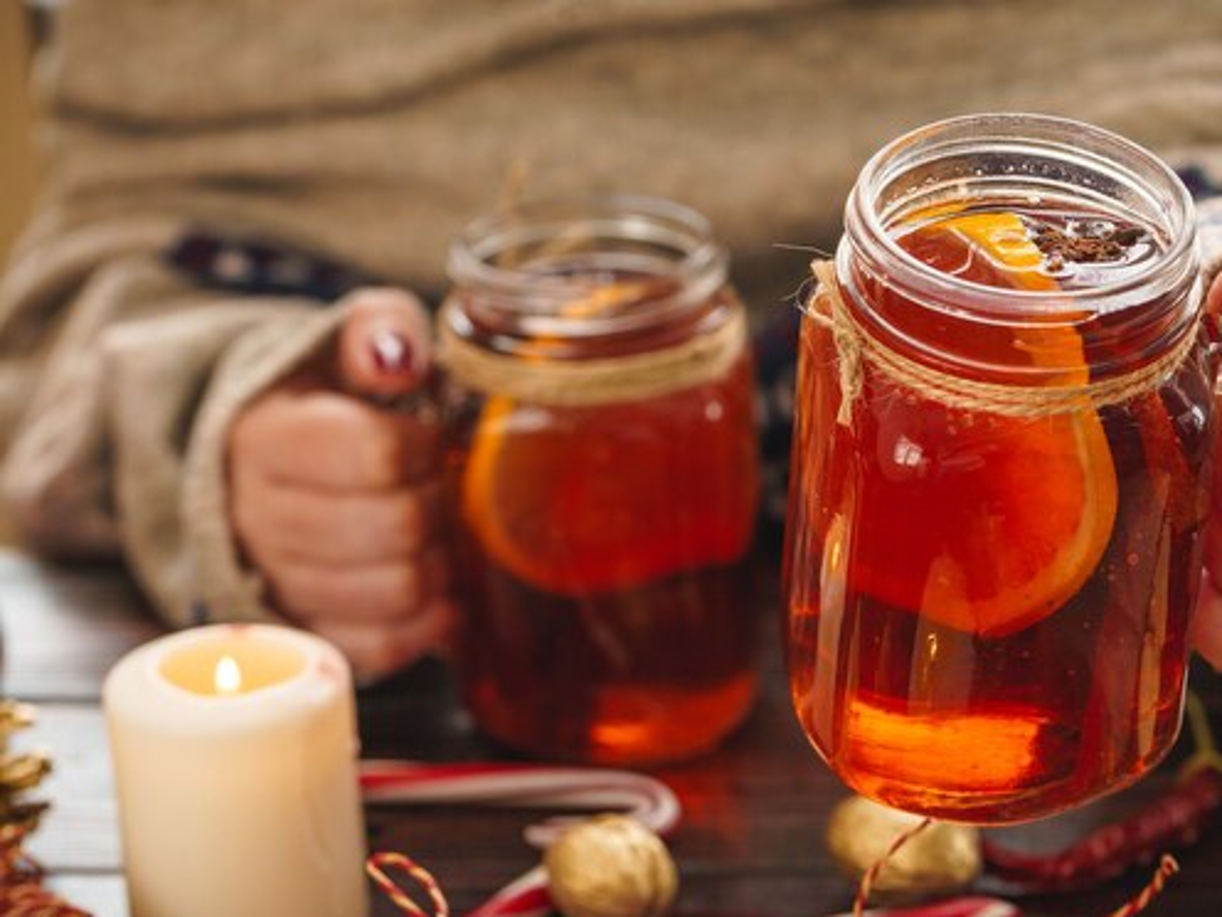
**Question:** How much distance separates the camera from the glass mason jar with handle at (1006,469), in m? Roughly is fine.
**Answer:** 0.53

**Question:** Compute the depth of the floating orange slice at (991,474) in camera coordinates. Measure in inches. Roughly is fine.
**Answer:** 21

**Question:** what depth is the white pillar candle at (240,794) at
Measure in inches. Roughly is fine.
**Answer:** 25

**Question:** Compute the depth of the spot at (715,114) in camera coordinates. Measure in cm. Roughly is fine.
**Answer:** 84

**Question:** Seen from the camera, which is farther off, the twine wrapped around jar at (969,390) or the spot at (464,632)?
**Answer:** spot at (464,632)

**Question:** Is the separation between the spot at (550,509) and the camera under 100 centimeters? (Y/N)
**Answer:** Y

